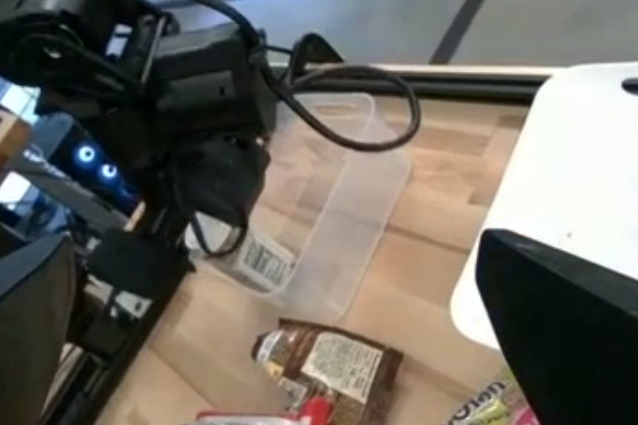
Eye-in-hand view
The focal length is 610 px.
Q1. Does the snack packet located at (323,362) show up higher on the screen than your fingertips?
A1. no

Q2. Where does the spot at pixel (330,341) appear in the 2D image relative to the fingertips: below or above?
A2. below

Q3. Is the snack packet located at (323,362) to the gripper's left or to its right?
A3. right

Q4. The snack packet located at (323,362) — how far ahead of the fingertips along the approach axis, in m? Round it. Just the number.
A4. 0.30

